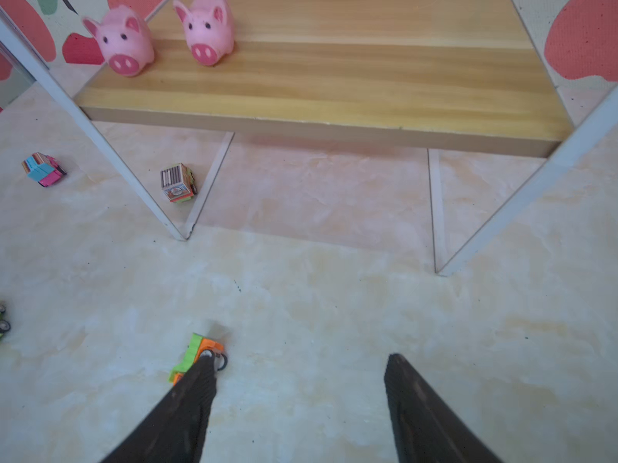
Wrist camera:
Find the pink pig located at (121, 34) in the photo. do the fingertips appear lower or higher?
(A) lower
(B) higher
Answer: A
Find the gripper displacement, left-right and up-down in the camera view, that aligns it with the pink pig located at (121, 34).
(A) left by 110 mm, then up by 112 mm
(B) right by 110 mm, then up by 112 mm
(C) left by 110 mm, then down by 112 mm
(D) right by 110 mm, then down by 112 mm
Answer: A
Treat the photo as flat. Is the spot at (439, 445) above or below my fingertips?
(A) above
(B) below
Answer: B
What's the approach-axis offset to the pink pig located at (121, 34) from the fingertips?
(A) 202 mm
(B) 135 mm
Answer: B
